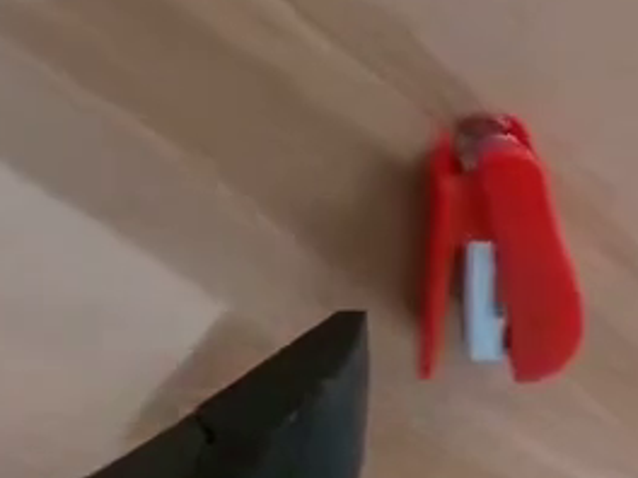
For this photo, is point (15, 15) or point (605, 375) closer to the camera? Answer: point (15, 15)
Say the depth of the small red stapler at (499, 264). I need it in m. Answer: 0.121
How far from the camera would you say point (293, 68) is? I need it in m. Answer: 0.119
